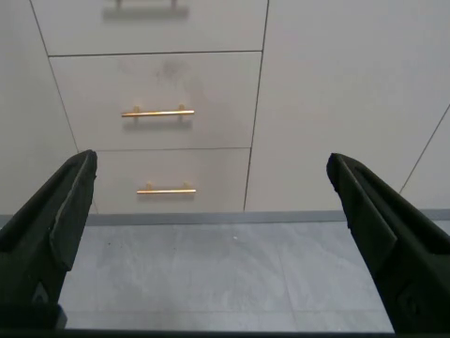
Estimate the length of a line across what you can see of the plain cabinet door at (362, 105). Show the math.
True size ≈ 40.3 cm
Edges: (259, 105), (447, 105)
Size in pixels = 447 - 259 = 188 px
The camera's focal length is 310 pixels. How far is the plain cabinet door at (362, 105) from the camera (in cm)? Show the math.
Distance from the camera = focal length · true size / size in pixels = 310 · 40.3 / 188 = 66.5 cm
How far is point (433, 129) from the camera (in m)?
0.68
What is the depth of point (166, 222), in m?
0.93
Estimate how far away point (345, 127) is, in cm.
66.9
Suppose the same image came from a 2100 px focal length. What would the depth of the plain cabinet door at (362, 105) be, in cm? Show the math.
Distance from the camera = focal length · true size / size in pixels = 2100 · 40.3 / 188 = 450.2 cm
